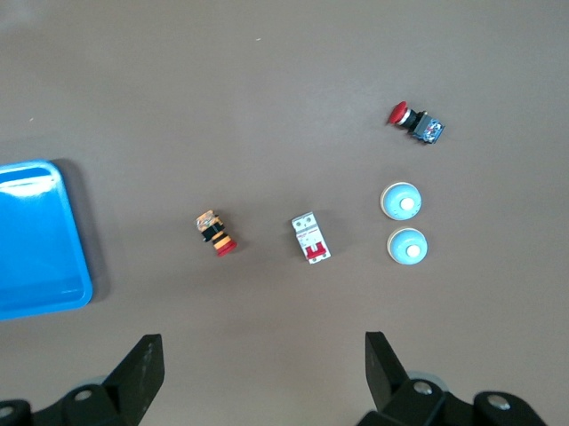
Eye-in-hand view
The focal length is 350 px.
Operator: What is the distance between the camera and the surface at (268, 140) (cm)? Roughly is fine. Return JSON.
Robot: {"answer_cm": 57}
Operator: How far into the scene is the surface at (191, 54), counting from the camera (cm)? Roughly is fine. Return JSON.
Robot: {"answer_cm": 55}
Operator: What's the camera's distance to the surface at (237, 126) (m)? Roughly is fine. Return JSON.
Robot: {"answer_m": 0.57}
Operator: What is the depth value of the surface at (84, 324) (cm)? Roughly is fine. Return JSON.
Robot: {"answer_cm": 64}
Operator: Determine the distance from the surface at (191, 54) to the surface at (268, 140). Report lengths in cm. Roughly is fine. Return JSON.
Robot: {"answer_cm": 18}
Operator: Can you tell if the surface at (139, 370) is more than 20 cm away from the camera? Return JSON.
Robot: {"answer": false}
